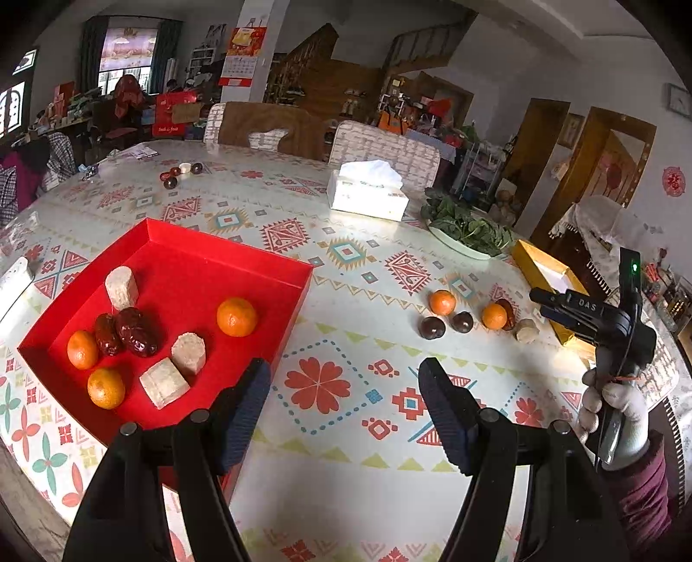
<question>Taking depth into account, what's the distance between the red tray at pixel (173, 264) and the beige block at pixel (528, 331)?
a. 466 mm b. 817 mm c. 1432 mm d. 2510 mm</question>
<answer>a</answer>
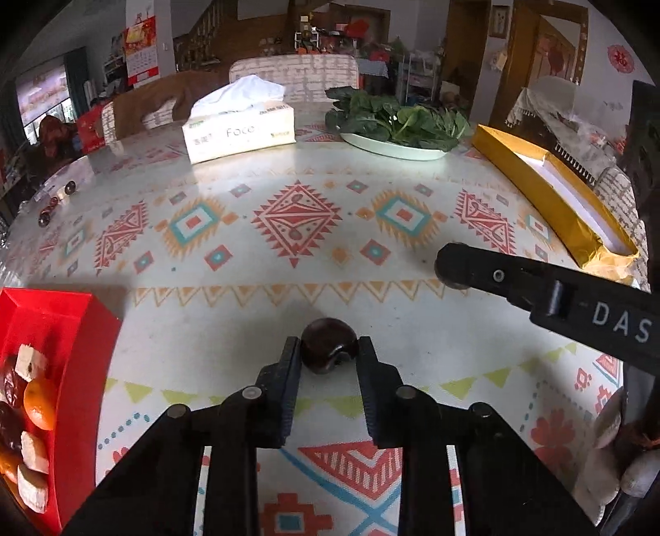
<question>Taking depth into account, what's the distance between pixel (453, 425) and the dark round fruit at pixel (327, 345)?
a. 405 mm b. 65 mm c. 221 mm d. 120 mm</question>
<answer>b</answer>
